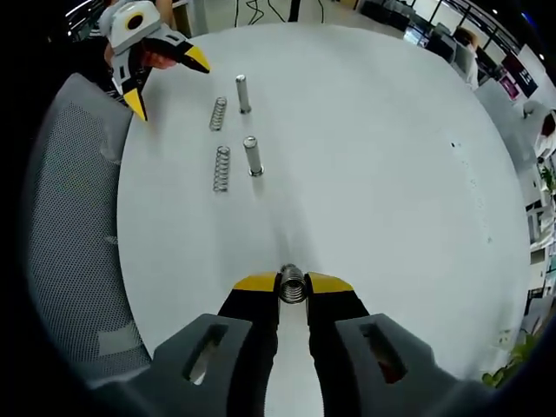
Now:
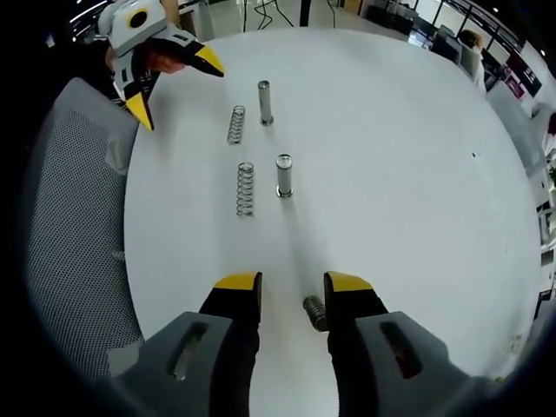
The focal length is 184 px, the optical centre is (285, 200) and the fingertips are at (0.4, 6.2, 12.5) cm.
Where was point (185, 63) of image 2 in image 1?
[176, 61]
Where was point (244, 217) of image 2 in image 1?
[220, 193]
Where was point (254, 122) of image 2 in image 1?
[233, 111]
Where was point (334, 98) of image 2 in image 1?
[311, 89]
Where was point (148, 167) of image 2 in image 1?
[141, 154]
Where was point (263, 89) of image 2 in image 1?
[241, 82]
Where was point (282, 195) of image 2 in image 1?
[254, 174]
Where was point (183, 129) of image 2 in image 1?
[172, 118]
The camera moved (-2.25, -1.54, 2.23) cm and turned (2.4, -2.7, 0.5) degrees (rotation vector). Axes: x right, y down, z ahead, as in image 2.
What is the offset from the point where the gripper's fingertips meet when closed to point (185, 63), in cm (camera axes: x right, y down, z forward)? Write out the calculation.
Same point in image 1: (176, 61)
Lens distortion: too large to triangulate
Estimated depth ≈ 15.7 cm
Right of the camera ≈ -12.5 cm
Down from the camera ≈ -17.2 cm
From the fingertips = (right, down, depth) − fingertips = (-12.5, -17.2, 15.7) − (0.4, 6.2, 12.5) = (-12.9, -23.4, 3.2) cm
Between the fingers? no
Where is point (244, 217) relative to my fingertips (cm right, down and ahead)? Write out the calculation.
Same point in image 1: (220, 193)
Lens distortion: small
Without the rotation = (220, 193) rotated by (-2.4, 2.7, -0.5) degrees = (230, 201)
Parallax in y = 201 − 217 = -16 px
Pixels from centre = 201 − 200 = 1 px
Depth = (focal length × move down − pixels from centre × move ahead) ÷ parallax = (184 × (-1.54) − 1 × 2.23) ÷ (-16) = (-283.36 − 2.23) ÷ (-16) = -285.59 ÷ (-16) = 17.8 cm
Right of the camera = (x − centre x) × depth ÷ focal length = (244 − 285) × 17.8 ÷ 184 = -4.0 cm
Down from the camera = (y − centre y) × depth ÷ focal length = (217 − 200) × 17.8 ÷ 184 = 1.6 cm
From the fingertips = (right, down, depth) − fingertips = (-4.0, 1.6, 17.8) − (0.4, 6.2, 12.5) = (-4.4, -4.6, 5.3) cm
Between the fingers? no
